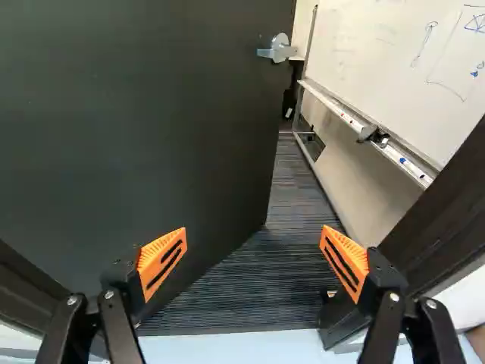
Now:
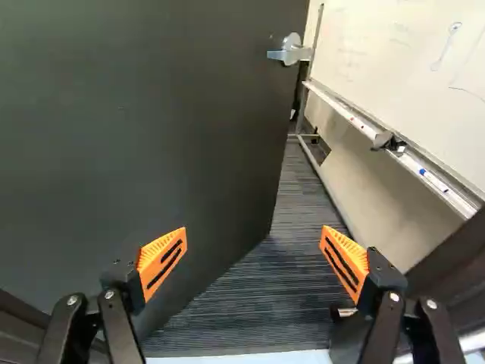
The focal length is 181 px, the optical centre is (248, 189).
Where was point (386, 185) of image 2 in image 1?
[374, 177]
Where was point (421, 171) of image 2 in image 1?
[401, 160]
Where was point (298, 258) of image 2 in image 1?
[291, 247]
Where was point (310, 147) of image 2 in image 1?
[306, 144]
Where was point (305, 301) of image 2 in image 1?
[297, 285]
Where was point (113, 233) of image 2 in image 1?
[119, 211]
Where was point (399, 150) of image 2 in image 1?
[383, 142]
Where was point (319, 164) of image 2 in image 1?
[314, 160]
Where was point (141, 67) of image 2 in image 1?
[145, 61]
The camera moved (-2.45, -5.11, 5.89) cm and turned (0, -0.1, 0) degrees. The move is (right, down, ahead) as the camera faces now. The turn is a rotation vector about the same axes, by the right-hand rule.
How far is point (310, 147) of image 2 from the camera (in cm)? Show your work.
In image 1: (306, 144)
Lens distortion: small
With the camera's turn undone = (306, 144) rotated by (0, 0.1, 0) degrees = (306, 144)
Disparity in x = 306 - 310 = -4 px, too small to triangulate
Depth ≈ 217.0 cm
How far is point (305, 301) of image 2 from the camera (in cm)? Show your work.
In image 1: (297, 285)
Lens distortion: small
With the camera's turn undone = (297, 285) rotated by (0, 0.1, 0) degrees = (297, 285)
Disparity in y = 285 - 301 = -16 px
Pixels from centre = 285 - 189 = 96 px
Depth = (focal length * move down - pixels from centre * move ahead) / disparity = (181 * (-5.11) - 96 * 5.89) / (-16) = (-924.91 - 565.44) / (-16) = -1490.35 / (-16) = 93.1 cm
